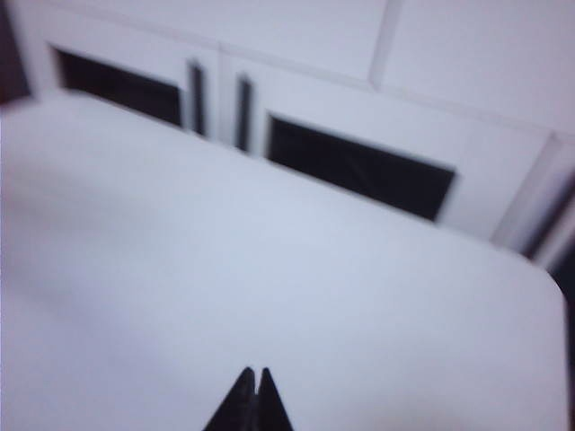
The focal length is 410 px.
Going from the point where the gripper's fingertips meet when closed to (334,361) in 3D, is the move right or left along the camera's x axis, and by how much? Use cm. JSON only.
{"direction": "right", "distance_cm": 4.2}

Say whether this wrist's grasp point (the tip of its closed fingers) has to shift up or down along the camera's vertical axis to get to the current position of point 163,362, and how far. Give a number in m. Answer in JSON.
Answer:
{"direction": "down", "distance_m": 0.072}

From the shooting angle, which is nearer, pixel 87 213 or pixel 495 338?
pixel 495 338

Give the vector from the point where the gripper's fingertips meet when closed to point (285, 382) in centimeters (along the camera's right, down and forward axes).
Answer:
(0.3, 8.7, 20.6)

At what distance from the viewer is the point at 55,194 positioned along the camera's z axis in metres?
0.443

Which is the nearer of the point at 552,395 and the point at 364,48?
the point at 552,395

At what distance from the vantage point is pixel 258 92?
543 mm

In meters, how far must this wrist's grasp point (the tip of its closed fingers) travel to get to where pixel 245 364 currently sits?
0.229

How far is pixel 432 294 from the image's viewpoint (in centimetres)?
39.0

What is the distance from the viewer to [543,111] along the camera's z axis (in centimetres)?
41.2

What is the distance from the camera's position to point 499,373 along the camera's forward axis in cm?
33.1

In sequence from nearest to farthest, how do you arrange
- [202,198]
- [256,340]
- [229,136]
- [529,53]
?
[256,340] < [529,53] < [202,198] < [229,136]

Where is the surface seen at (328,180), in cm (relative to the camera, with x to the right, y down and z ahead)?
(5.0, -4.7, 57.1)

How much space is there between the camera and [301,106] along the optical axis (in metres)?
0.526

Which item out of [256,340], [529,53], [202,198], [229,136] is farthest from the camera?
[229,136]

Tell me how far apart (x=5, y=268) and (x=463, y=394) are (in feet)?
1.280

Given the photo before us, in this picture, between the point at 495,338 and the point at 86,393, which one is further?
the point at 495,338

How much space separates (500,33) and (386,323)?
0.964ft

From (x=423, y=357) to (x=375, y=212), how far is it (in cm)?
19.2

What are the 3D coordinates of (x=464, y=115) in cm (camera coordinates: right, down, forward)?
(18.7, -10.8, 44.6)

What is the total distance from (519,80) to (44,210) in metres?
0.495

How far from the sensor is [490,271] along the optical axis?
16.80 inches

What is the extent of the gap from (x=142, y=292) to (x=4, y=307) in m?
0.104

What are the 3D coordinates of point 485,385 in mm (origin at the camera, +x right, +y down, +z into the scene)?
(151, 134, 321)

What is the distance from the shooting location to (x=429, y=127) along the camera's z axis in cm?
47.0

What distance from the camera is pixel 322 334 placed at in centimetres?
34.0
